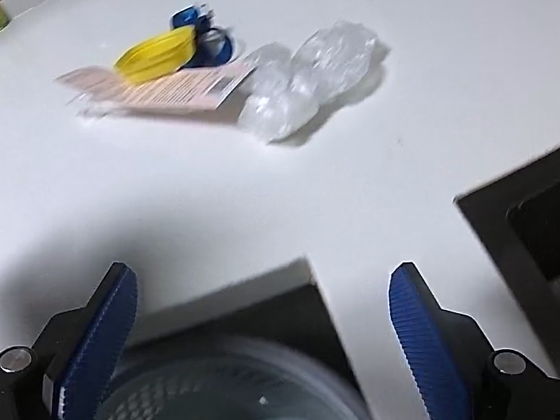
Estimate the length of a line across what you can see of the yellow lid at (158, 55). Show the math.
Real span ≈ 7.0 cm
Edge pixels: (118, 72), (195, 41)
Span in pixels = √((195 - 118)² + (72 - 41)²) = 83 px
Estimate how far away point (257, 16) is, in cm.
42.5
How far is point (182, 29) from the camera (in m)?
0.382
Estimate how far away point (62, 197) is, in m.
0.332
